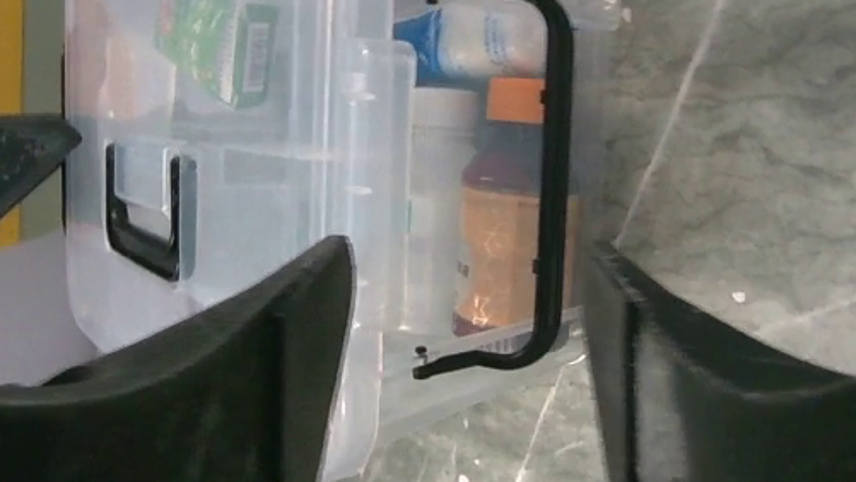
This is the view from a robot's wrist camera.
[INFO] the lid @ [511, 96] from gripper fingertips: 10 cm
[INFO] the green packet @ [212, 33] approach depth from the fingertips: 7 cm
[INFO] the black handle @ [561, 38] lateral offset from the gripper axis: 2 cm right
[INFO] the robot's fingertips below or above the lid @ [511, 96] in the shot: below
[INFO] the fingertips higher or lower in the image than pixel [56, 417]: higher
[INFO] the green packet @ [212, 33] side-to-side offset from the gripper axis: 8 cm left
